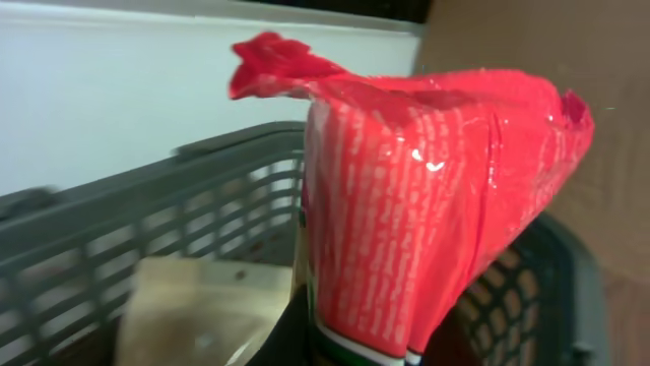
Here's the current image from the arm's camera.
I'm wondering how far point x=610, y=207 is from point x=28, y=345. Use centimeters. 90.2cm
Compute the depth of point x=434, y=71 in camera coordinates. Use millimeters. 793mm
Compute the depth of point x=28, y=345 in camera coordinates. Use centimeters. 21.4cm
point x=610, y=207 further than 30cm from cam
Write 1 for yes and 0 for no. 1
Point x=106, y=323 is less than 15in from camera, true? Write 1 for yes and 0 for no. 1
